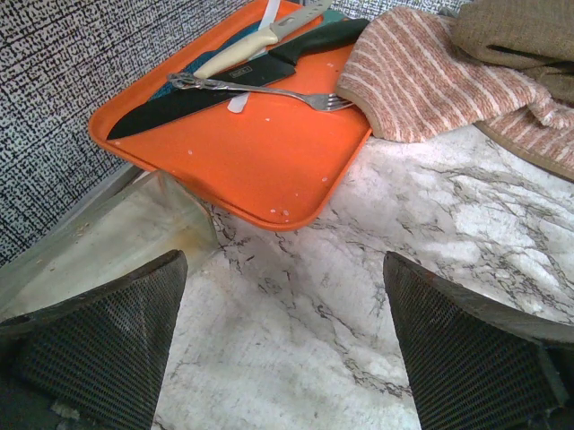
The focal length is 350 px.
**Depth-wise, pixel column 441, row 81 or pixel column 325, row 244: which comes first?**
pixel column 325, row 244

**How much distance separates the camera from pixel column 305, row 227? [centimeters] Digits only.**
25.9

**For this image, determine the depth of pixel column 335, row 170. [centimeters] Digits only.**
28.7

